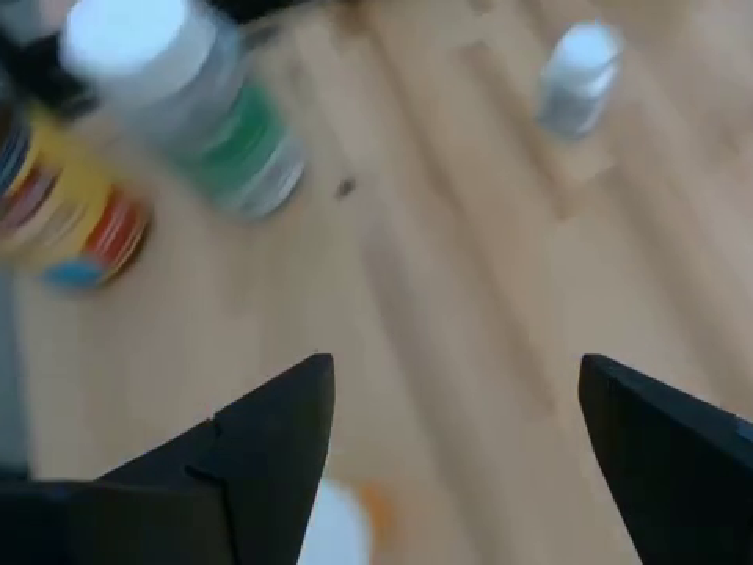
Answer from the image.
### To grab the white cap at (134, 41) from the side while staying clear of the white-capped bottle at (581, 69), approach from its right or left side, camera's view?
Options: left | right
left

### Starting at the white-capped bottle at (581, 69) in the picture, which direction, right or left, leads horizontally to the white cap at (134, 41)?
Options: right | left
left

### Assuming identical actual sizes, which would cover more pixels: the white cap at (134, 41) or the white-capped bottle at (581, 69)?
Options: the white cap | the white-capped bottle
the white cap

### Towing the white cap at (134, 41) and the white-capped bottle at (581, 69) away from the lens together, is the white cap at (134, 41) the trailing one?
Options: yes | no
yes

